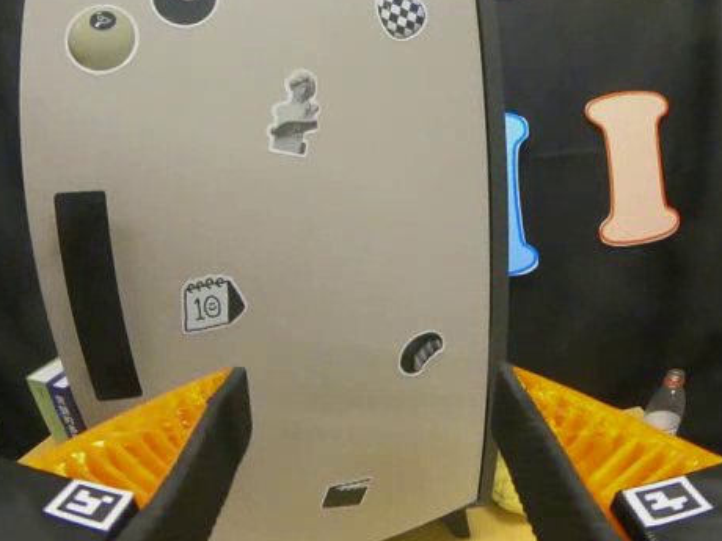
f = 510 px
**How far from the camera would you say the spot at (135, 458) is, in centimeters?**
10.3 centimeters

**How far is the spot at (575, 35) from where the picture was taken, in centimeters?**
76.0 centimeters

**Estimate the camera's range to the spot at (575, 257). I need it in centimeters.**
85.7 centimeters

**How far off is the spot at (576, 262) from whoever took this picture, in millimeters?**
859 millimeters

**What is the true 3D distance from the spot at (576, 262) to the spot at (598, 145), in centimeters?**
24.2 centimeters

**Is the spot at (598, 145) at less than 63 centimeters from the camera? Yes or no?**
no

